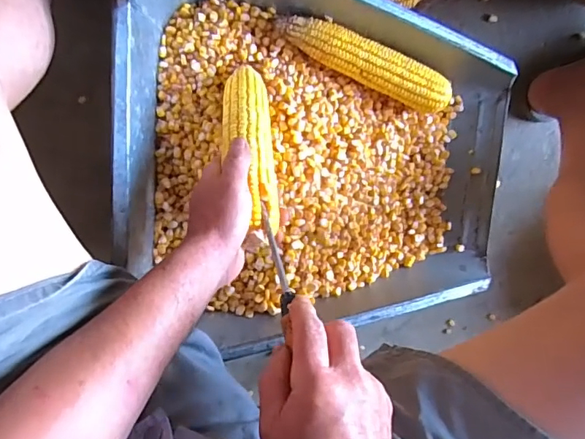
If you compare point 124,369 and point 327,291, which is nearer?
point 124,369

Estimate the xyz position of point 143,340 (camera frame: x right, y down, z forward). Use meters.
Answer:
(-0.103, 0.084, 0.324)

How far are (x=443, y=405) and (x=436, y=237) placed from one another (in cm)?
29.6

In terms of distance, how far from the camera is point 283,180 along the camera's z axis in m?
0.526

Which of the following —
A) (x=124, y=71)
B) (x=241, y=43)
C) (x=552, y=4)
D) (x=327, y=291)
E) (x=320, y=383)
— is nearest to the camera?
(x=320, y=383)

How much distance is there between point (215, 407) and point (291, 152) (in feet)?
0.917

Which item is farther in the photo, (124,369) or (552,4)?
(552,4)

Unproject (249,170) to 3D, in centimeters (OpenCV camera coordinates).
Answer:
(-4.1, -4.6, 44.2)

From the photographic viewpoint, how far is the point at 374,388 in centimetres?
31.1

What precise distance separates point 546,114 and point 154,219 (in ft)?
1.918

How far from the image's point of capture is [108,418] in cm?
29.0

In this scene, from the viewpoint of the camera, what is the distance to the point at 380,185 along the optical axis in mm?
595

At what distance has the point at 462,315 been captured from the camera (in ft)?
2.559

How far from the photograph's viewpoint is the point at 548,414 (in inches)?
14.90

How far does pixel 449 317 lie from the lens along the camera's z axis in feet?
2.545

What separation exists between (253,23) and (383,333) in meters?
0.506

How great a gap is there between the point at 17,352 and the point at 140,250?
0.204 metres

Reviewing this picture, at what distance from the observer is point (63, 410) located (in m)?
0.272

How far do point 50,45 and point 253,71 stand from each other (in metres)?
0.202

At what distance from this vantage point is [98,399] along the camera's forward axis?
28.7 cm

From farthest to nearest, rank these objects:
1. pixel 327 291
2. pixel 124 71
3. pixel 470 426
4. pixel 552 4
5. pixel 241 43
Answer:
pixel 552 4 > pixel 327 291 > pixel 241 43 > pixel 124 71 > pixel 470 426

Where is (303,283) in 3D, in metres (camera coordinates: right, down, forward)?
(0.013, 0.076, 0.562)

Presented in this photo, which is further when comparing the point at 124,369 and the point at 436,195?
the point at 436,195
